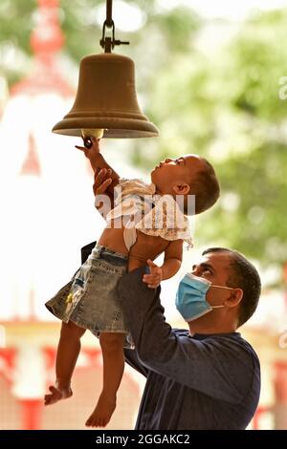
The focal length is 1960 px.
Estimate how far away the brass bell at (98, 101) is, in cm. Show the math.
Edge pixels: (52, 129), (157, 129)
Physical size: about 23.6 cm
Size in pixels = 157 - 52 = 105 px
Depth = focal length * physical size / size in pixels = 1960 * 23.6 / 105 = 440.5 cm
